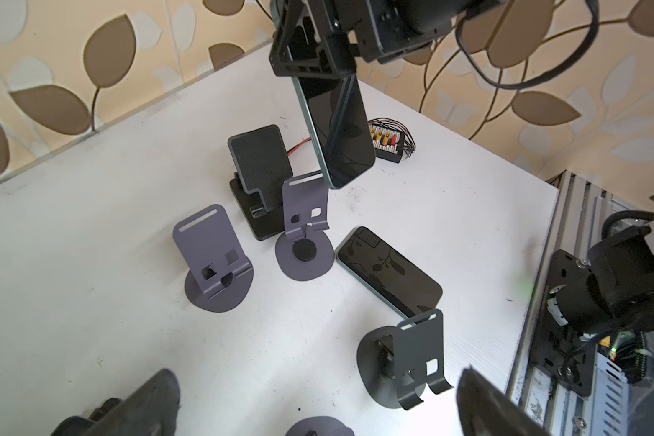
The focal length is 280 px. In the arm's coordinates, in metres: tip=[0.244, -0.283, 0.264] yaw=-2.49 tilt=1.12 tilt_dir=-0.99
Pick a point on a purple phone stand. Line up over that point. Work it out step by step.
Purple phone stand: pixel (306, 218)
Spot straight below the gripper: (289, 427)
Offset right in the picture ≈ 0.007 m
Offset up in the picture ≈ 0.204 m
Picture right, in the arm's axes = (cos(yaw), sin(yaw)) = (cos(-2.49), sin(-2.49)) = (-0.795, -0.606)
Picture up, in the arm's axes = (-sin(yaw), cos(yaw)) = (0.606, -0.795)
Move = offset right * picture right + offset up * picture up = 0.007 * (-0.795, -0.606) + 0.204 * (0.606, -0.795) = (0.118, -0.166) m
Target = tip + move = (0.244, -0.283) + (0.118, -0.166) = (0.362, -0.449) m
Length of the move = sqrt(0.118^2 + (-0.166)^2) = 0.204 m
Lined up before the move (within 0.02 m)? 0.204 >= 0.02, so no
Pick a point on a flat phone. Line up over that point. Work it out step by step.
Flat phone: pixel (390, 270)
Spot straight below the gripper: (289, 427)
Offset right in the picture ≈ 0.132 m
Offset up in the picture ≈ 0.171 m
Picture right, in the arm's axes = (cos(yaw), sin(yaw)) = (cos(-2.49), sin(-2.49)) = (-0.795, -0.606)
Picture up, in the arm's axes = (-sin(yaw), cos(yaw)) = (0.606, -0.795)
Move = offset right * picture right + offset up * picture up = 0.132 * (-0.795, -0.606) + 0.171 * (0.606, -0.795) = (-0.001, -0.216) m
Target = tip + move = (0.244, -0.283) + (-0.001, -0.216) = (0.243, -0.499) m
Length of the move = sqrt((-0.001)^2 + (-0.216)^2) = 0.216 m
Lined up before the move (within 0.02 m)? 0.216 >= 0.02, so no
